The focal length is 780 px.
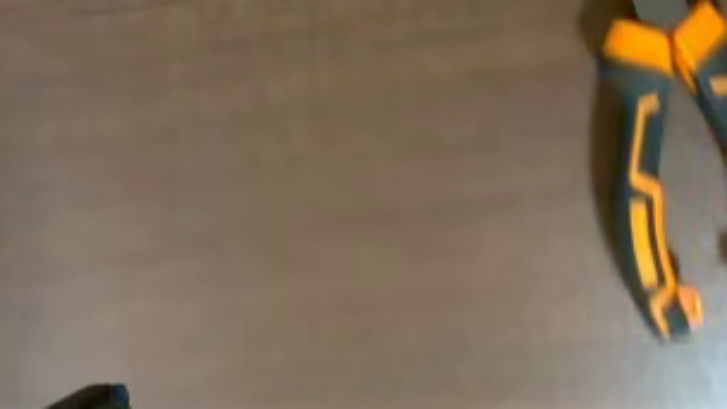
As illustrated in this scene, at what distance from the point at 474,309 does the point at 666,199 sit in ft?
0.251

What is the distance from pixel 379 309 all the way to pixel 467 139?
0.227 ft

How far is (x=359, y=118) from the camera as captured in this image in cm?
26.3

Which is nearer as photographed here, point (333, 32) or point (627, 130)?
point (627, 130)

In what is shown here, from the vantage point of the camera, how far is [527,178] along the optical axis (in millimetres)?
257

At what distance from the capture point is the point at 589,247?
259 millimetres

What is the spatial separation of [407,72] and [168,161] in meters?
0.089

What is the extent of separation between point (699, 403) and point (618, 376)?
0.031 metres

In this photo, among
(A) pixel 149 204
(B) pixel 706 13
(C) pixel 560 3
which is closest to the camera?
(B) pixel 706 13

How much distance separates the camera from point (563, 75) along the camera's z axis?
245mm

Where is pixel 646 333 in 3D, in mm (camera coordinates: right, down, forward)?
(100, 46, 264)

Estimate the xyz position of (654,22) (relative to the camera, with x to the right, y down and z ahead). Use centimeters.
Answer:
(8.7, -5.4, 21.8)

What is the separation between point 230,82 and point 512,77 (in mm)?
95

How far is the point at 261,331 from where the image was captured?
0.293 metres

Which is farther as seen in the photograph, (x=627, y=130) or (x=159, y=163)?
(x=159, y=163)

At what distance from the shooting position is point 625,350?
268mm

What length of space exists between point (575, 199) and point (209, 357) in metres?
0.144

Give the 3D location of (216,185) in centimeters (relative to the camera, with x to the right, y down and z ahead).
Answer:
(-4.9, -0.7, 28.1)

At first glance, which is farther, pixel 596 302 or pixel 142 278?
pixel 142 278

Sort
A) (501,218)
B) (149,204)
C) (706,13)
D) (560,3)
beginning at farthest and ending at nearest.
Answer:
(149,204), (501,218), (560,3), (706,13)

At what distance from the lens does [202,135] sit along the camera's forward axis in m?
0.276

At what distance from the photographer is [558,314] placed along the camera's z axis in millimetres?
268

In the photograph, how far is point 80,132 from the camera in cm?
28.5
